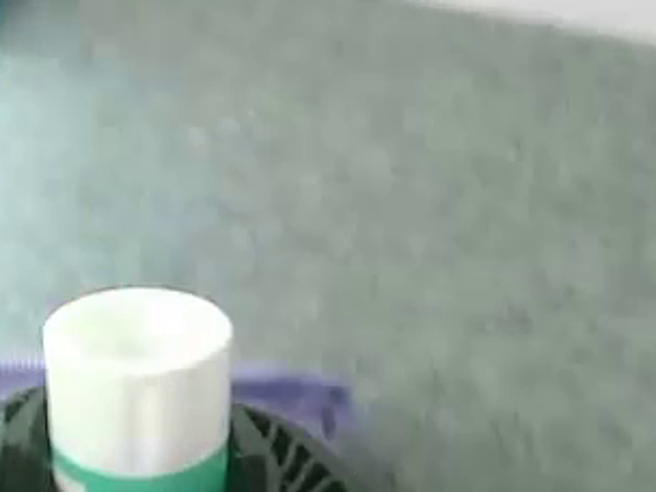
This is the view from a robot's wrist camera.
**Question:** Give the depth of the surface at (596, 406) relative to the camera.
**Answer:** approx. 39.2 centimeters

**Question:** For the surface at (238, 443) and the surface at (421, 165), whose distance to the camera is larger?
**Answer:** the surface at (421, 165)

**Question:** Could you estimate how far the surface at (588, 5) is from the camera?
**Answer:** approx. 51.4 centimeters

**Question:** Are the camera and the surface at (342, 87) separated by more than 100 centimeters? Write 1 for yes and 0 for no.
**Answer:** 0

